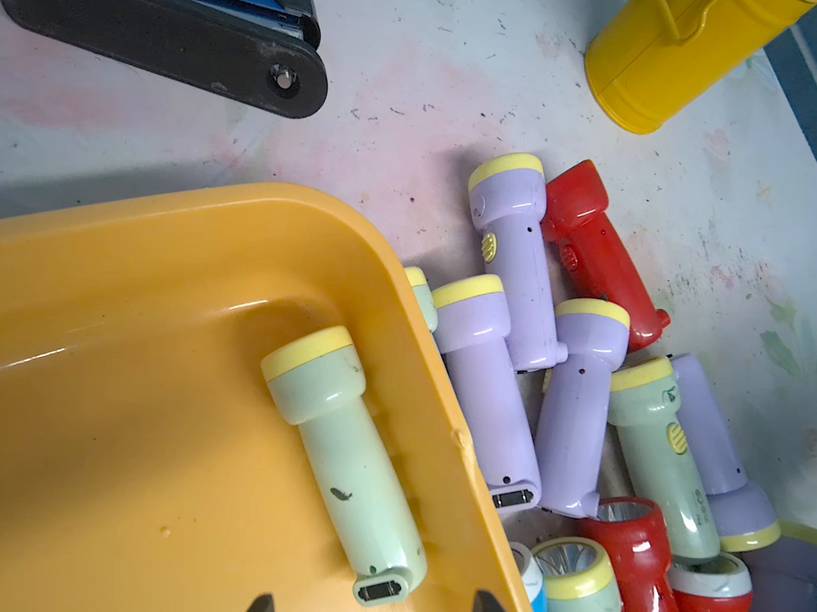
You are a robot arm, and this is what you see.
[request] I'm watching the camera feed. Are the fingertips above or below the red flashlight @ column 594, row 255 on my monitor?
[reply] below
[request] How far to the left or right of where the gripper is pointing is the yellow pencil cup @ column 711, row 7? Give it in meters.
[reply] 0.215 right
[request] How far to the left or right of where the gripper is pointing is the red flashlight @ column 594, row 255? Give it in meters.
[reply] 0.144 right
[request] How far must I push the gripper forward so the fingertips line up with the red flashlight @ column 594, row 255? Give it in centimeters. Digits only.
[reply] 21.2
